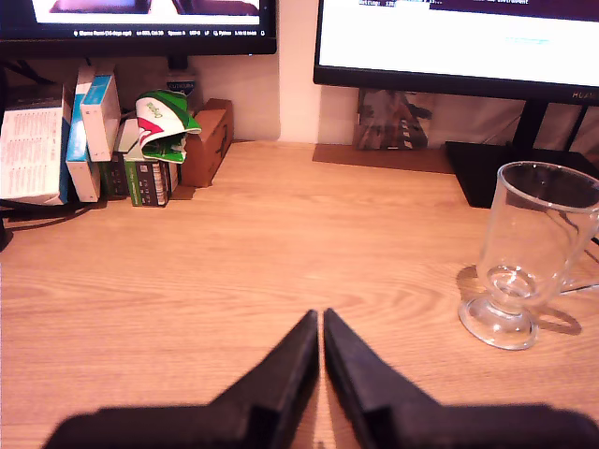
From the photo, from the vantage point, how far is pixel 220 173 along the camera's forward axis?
49.3 cm

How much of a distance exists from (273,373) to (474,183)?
0.467 meters

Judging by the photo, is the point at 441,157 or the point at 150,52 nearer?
the point at 150,52

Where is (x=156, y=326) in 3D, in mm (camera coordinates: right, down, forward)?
(-103, 64, 287)

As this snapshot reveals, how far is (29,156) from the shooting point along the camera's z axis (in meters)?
0.372

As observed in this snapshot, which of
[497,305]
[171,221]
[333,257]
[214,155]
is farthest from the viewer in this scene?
[214,155]

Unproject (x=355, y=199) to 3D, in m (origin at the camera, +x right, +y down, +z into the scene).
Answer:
(0.049, -0.037, 0.461)

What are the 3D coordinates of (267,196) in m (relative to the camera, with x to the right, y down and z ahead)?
(-0.046, -0.039, 0.453)

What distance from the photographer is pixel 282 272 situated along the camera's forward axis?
0.344 meters

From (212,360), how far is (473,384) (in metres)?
0.163

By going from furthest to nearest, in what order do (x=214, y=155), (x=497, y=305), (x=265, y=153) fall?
(x=265, y=153) > (x=214, y=155) > (x=497, y=305)

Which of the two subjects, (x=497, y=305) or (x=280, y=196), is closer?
(x=497, y=305)

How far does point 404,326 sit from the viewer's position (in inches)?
11.89

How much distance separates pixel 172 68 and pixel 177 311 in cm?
36.3

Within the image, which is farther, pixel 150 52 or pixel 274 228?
pixel 150 52

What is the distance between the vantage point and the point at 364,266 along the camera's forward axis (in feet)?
1.180

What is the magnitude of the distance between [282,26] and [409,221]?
28.7 centimetres

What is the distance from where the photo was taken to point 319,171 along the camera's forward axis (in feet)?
1.695

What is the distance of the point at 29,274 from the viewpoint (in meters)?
0.323

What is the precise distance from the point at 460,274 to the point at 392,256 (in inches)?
2.27

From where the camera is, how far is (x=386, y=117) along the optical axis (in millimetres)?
569

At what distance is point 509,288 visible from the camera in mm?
276

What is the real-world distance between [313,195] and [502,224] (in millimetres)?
233
